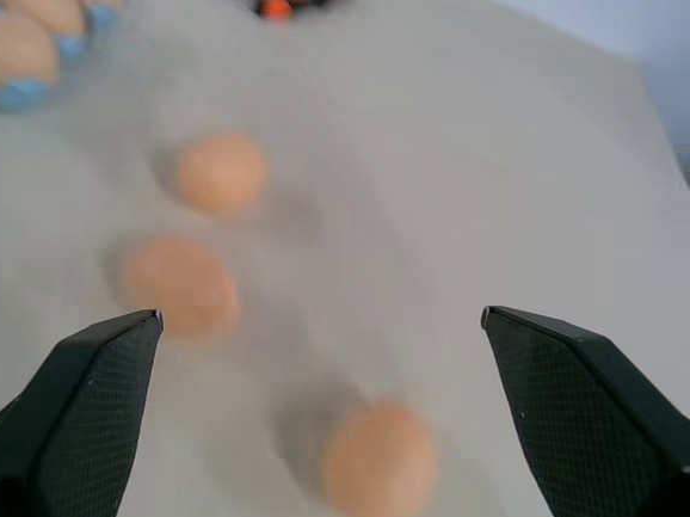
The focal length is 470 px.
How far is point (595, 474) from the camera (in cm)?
6.7
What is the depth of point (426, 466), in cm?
18.1
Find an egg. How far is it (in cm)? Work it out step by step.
Pixel: (377, 460)
Endpoints: (336, 430), (427, 502)
Size in pixels = √((427 − 336)² + (502 − 430)²) = 116 px
Real size ≈ 4.3 cm
Distance from the camera = focal length × real size ÷ size in pixels = 470 × 4.3 ÷ 116 = 17.4 cm
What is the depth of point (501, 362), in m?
0.096
